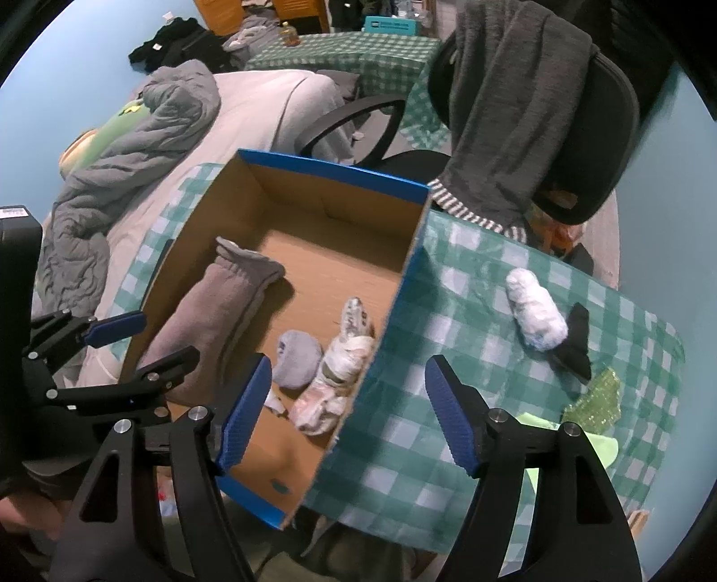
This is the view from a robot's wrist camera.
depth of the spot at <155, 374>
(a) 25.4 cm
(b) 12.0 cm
b
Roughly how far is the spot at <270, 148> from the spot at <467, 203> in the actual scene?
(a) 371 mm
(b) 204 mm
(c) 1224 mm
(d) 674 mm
d
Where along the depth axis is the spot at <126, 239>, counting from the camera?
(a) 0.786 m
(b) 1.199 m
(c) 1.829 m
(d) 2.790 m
a
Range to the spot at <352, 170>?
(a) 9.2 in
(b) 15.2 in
a
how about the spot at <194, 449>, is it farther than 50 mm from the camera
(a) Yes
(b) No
a
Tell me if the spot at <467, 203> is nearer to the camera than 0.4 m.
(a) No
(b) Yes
a
